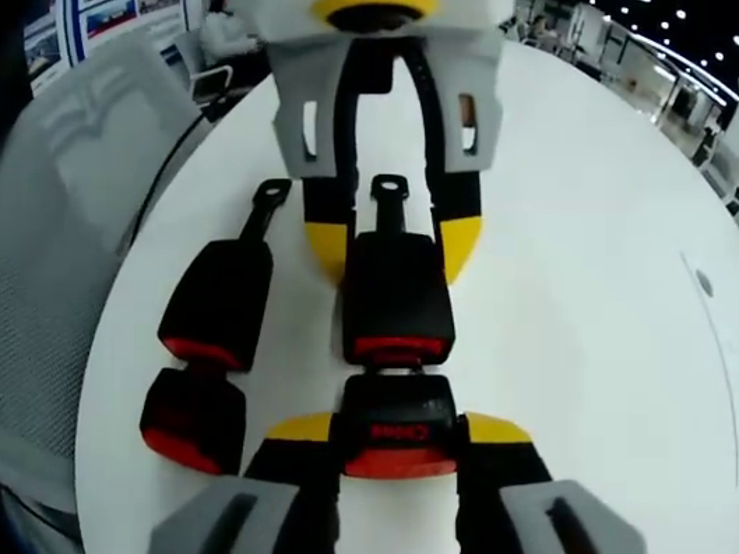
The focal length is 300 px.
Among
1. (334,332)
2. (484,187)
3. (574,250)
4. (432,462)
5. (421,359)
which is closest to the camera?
(432,462)

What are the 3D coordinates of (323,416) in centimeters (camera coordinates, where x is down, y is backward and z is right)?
(5.1, -9.9, -1.7)

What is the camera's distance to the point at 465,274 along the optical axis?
0.18 metres

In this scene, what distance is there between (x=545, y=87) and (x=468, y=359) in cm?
69.1

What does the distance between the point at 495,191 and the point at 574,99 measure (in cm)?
56.5

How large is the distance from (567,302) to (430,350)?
11.4 cm

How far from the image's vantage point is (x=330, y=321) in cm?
16.0

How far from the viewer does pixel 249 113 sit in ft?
1.05

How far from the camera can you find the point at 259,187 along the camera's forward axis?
0.719 ft

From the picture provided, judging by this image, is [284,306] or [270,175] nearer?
[284,306]

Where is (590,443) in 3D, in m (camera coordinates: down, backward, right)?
(0.095, -0.114, 0.125)

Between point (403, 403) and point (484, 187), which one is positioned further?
point (484, 187)

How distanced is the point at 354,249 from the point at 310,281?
37 mm

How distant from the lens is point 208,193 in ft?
0.74

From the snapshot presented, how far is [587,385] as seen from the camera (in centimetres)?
13.4

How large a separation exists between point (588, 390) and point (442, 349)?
4.11 inches

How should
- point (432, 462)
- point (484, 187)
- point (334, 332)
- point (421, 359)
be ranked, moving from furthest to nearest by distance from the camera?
point (484, 187) > point (334, 332) > point (421, 359) > point (432, 462)

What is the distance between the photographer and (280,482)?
61mm

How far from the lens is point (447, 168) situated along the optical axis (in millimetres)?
114

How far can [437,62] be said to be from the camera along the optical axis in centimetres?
8.6

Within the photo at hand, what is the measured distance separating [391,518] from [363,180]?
22.9 centimetres

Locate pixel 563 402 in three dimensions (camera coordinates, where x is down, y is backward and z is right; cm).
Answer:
(7.1, -13.0, 10.9)
